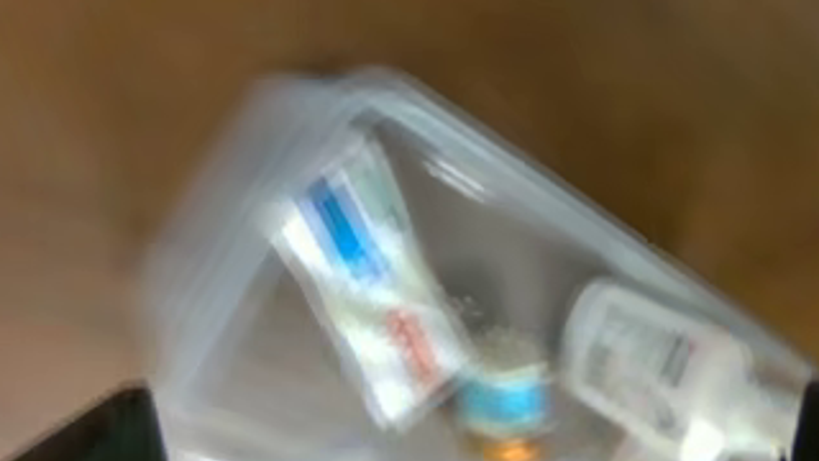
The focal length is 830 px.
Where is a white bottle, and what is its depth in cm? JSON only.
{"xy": [656, 364], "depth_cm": 39.2}
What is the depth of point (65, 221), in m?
0.305
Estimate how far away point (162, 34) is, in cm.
31.2
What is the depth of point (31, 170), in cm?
29.6
